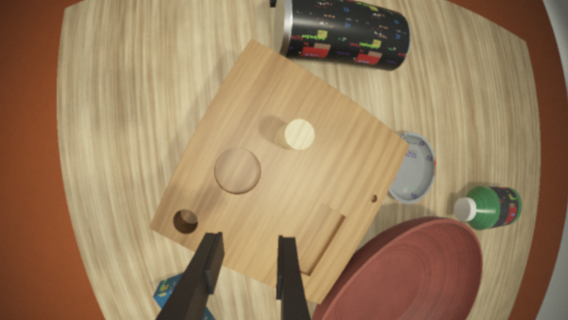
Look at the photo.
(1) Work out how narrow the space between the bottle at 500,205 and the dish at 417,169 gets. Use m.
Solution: 0.053m
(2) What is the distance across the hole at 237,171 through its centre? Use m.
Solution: 0.033m
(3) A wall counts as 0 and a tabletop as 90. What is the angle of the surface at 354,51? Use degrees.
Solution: 29°
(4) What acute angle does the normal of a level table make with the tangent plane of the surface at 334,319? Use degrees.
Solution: 64°
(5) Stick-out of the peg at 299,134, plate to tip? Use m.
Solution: 0.037m
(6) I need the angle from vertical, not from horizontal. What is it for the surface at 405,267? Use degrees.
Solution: 90°
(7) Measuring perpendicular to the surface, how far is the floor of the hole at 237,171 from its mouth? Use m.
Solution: 0.008m
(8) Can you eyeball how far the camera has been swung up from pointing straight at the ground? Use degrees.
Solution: 11°
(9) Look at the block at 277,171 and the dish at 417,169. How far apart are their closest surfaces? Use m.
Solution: 0.010m
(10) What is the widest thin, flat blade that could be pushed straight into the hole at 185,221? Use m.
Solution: 0.019m
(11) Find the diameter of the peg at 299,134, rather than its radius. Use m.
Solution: 0.017m
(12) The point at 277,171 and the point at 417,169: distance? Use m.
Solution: 0.189m
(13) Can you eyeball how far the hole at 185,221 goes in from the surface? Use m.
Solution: 0.028m
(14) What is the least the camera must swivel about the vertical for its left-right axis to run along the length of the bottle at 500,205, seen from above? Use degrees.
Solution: 2°
